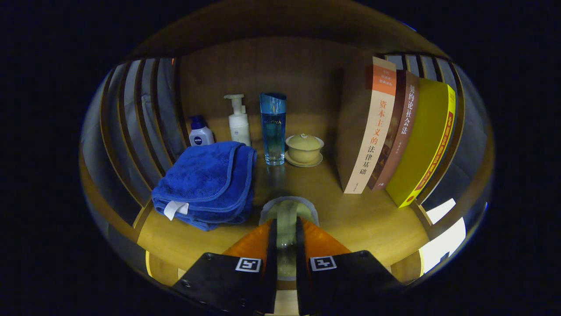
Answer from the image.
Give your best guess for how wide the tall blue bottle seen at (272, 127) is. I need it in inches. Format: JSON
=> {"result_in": 2.0}
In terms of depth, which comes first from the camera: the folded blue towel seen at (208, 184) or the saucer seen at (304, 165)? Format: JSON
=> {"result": "folded blue towel"}
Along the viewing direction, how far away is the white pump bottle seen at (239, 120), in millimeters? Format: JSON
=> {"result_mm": 311}
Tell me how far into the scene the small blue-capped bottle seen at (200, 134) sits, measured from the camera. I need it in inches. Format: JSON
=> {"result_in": 12.4}
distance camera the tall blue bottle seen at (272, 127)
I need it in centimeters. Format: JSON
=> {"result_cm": 29.5}
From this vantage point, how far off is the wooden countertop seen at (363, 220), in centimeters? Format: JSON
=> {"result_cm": 20.5}
